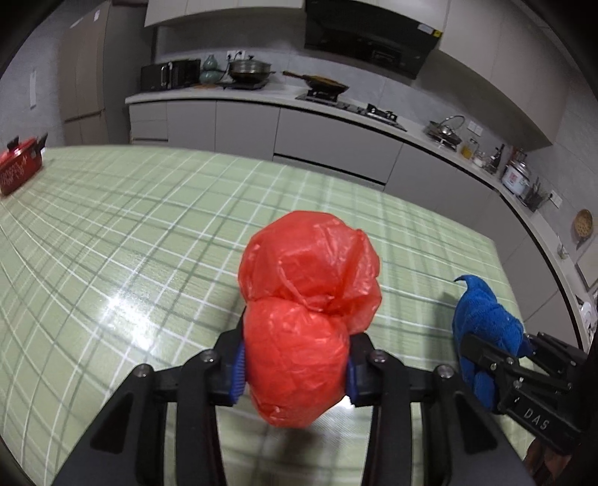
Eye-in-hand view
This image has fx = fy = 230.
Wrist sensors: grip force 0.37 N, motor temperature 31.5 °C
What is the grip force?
The grip force is 0.37 N.
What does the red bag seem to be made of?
Thin plastic
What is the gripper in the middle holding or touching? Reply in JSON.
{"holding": "red plastic bag"}
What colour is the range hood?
Black
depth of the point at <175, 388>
about 61 mm
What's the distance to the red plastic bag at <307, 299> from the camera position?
about 86 mm
